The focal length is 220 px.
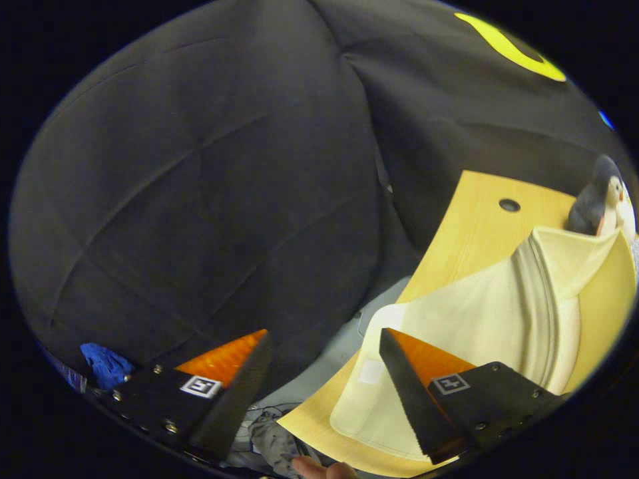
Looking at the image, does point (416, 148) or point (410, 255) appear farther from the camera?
point (410, 255)

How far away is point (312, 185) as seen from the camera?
1.994 feet

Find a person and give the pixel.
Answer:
(320, 470)

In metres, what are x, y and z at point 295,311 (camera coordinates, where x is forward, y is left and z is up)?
(0.680, 0.081, -0.269)

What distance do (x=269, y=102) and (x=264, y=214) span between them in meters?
0.350

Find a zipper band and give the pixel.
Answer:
[536, 299]

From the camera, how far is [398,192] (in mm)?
870

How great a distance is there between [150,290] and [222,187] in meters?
0.322

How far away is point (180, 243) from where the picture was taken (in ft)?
1.367

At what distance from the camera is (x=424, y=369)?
0.262 ft

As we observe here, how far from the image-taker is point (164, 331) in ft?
1.309

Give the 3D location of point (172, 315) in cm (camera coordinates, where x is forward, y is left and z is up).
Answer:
(41.5, 36.4, -20.8)

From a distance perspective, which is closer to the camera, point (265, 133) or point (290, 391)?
point (265, 133)

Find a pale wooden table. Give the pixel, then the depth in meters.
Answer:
[479, 219], 0.380 meters

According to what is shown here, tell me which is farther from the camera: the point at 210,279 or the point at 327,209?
the point at 327,209

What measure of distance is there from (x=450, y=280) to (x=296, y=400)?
2.743 ft

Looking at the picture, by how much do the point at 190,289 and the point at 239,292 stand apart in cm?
14.1

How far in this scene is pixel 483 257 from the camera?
31.6 centimetres

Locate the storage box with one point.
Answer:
(479, 313)

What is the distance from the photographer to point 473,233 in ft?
1.192

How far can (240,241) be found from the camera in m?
0.528
